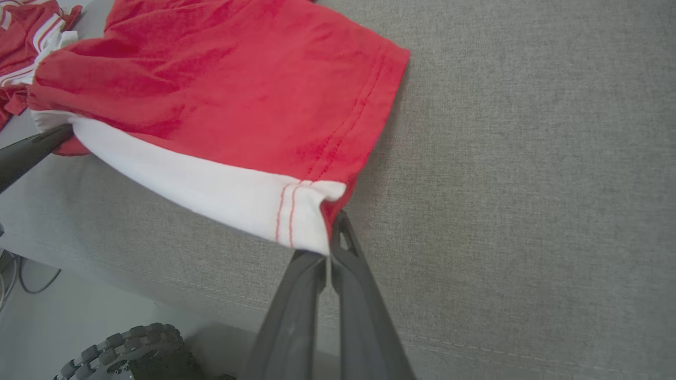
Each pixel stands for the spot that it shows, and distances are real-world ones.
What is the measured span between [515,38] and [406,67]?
6.5 cm

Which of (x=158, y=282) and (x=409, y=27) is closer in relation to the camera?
(x=409, y=27)

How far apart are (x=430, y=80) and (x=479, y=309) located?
5.10 inches

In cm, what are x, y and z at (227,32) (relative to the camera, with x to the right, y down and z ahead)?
(-8.8, -12.5, 20.6)

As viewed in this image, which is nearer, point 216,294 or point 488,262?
point 488,262

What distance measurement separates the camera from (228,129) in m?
0.183

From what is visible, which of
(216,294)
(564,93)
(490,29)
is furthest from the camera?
(216,294)

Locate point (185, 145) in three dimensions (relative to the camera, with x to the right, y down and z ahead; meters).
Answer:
(-0.109, -0.031, 0.187)

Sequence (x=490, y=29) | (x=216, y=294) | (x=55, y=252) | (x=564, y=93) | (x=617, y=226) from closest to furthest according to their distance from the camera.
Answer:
(x=617, y=226) < (x=564, y=93) < (x=490, y=29) < (x=216, y=294) < (x=55, y=252)

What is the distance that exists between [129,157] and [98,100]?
89 mm

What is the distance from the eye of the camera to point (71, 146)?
0.218m

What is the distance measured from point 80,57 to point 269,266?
23.0 centimetres

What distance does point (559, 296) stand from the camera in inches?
4.57

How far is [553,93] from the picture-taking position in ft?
0.445

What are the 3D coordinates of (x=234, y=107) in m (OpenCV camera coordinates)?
(-0.074, -0.059, 0.188)

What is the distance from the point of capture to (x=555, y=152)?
129mm

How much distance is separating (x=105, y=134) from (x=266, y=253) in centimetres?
14.9

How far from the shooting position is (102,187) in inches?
8.84

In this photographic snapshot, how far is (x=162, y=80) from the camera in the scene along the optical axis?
0.207 meters

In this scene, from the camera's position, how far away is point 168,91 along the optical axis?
0.208 meters

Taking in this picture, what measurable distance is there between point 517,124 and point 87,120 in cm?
30.2

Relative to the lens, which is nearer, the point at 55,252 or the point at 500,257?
the point at 500,257

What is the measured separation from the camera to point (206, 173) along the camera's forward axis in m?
0.144
